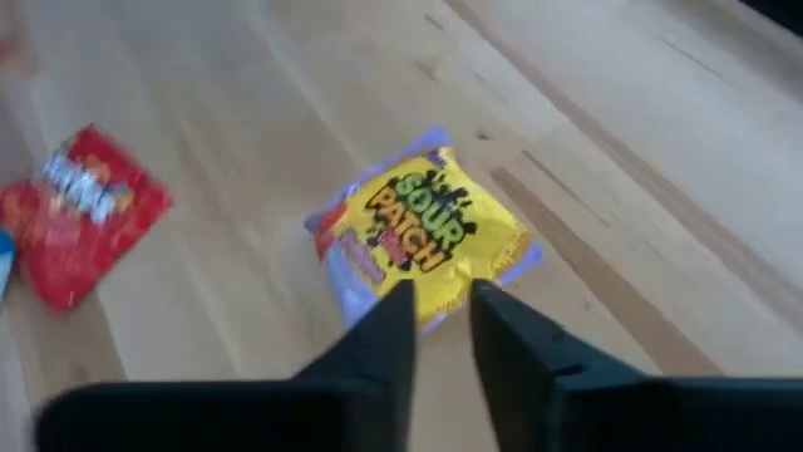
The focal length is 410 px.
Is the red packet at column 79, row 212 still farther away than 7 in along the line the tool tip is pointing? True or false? false
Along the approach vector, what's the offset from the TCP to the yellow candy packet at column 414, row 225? 0.050 m
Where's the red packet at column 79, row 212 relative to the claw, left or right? left
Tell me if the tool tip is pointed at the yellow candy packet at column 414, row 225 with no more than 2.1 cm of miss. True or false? true
